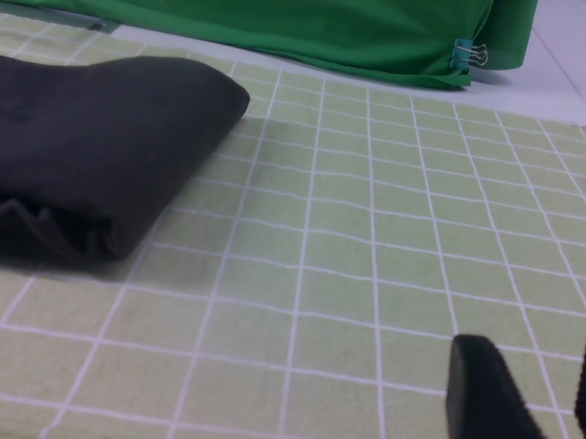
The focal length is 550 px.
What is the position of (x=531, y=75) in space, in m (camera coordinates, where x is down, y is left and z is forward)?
(-0.197, -0.324, 0.737)

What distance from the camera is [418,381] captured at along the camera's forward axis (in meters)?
0.29

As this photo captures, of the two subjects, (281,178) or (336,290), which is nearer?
(336,290)

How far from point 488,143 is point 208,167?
0.28m

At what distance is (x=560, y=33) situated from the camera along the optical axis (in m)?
0.95

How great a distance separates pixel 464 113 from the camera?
0.59 m

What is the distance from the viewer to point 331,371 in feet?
0.96

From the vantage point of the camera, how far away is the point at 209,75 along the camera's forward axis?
1.485 ft

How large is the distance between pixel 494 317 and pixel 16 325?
26.9 centimetres

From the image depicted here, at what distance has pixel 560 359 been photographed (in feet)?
1.04

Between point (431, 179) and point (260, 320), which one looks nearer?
point (260, 320)

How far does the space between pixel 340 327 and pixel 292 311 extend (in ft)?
0.10

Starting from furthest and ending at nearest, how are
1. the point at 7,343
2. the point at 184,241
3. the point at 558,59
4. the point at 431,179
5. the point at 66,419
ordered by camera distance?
the point at 558,59 > the point at 431,179 > the point at 184,241 > the point at 7,343 > the point at 66,419

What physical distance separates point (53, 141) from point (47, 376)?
0.475ft

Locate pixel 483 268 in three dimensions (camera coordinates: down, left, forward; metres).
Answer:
(0.034, -0.133, 0.378)

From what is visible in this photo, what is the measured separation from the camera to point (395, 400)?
0.28 metres

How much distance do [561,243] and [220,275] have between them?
0.868 ft

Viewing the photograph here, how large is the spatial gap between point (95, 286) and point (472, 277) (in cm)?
23.6

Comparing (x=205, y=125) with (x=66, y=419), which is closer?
(x=66, y=419)

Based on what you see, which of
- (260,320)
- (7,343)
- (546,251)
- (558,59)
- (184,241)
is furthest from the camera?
(558,59)

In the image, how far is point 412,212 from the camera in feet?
1.39

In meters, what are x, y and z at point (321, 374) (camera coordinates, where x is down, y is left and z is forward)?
(0.082, -0.015, 0.289)

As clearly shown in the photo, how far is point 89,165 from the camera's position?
0.33 metres
